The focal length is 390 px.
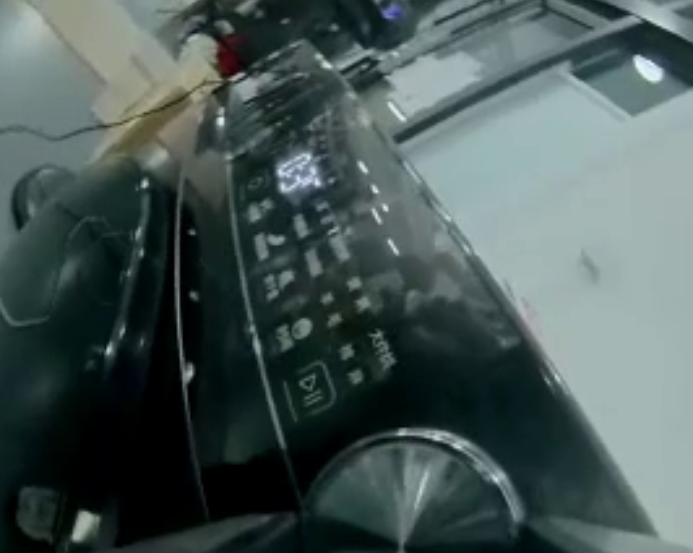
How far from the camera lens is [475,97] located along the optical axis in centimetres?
185.1

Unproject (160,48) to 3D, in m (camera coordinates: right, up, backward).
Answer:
(-1.122, 1.352, -2.161)

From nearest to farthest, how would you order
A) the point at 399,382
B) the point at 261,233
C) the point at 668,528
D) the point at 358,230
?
the point at 399,382 → the point at 358,230 → the point at 261,233 → the point at 668,528

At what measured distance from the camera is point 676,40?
146.1 cm

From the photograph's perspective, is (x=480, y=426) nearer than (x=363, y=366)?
Yes

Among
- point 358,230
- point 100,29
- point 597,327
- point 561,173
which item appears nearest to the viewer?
point 358,230

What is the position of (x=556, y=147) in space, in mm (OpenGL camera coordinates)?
(882, 583, -1528)

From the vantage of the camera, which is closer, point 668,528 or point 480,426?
point 480,426

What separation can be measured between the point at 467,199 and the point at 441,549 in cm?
163.5

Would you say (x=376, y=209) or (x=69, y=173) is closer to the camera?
(x=376, y=209)

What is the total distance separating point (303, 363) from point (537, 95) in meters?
2.104

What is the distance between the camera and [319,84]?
11.05 inches

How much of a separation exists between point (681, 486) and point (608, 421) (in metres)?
0.200

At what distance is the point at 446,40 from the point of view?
2347 millimetres

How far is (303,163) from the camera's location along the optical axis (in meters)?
0.217

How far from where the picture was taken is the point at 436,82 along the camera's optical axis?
2137mm

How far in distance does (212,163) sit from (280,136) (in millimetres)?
58

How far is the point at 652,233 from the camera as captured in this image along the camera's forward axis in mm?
812

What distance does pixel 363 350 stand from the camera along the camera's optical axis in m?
0.138

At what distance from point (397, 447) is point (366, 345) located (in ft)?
0.165

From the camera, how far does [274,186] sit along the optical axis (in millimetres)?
214

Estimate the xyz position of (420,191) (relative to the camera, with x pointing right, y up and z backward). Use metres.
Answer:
(0.032, 0.038, -0.173)

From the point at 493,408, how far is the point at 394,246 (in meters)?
0.077
